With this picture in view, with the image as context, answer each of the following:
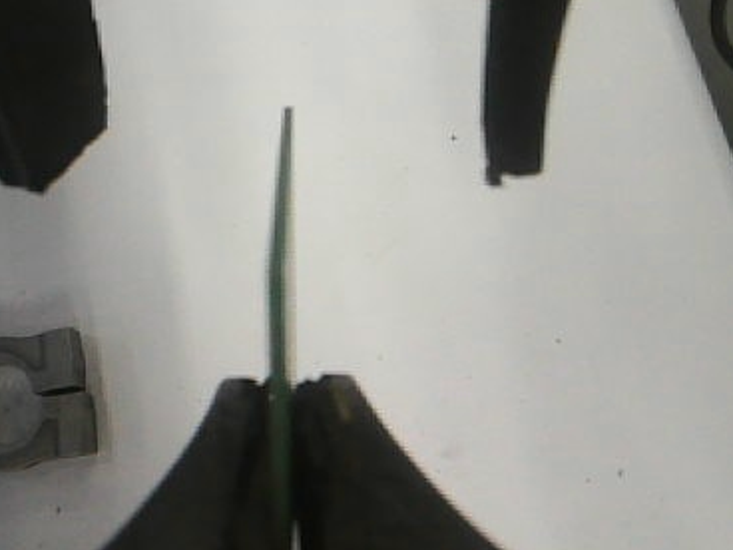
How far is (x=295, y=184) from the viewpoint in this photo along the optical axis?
0.32 meters

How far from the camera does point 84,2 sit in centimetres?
12.3

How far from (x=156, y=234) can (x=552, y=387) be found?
13.4 centimetres

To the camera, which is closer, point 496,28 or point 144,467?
point 496,28

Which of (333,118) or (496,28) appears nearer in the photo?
(496,28)

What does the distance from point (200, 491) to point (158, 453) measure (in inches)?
8.58

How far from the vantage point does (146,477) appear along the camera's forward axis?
0.30 m

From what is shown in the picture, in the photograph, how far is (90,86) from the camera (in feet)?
0.41

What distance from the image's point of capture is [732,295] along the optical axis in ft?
1.02

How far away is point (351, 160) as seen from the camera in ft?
1.05

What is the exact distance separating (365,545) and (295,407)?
33 millimetres

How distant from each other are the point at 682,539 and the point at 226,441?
227 millimetres

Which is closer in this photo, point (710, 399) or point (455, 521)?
point (455, 521)

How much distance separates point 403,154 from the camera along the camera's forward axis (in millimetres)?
321

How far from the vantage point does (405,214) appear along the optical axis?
1.040ft

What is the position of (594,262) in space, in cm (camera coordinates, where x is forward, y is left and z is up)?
(31.3, -7.1, 0.4)

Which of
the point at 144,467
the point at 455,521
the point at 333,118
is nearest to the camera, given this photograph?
the point at 455,521

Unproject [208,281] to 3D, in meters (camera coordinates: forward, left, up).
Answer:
(0.313, 0.051, -0.002)

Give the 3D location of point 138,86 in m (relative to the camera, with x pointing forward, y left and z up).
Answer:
(0.327, 0.078, 0.064)

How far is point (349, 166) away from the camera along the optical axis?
320 millimetres

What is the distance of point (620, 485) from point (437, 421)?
0.06 meters

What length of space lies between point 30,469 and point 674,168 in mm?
223

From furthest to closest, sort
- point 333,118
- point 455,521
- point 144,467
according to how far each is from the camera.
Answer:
point 333,118, point 144,467, point 455,521
